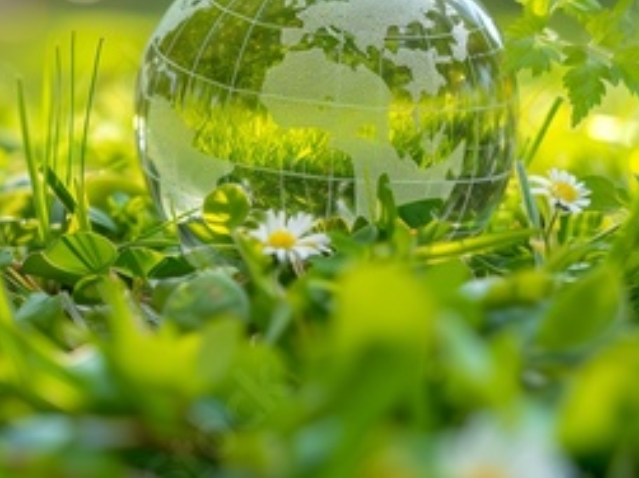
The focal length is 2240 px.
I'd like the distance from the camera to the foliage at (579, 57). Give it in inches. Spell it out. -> nineteen inches
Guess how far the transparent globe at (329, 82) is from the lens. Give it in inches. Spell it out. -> nineteen inches
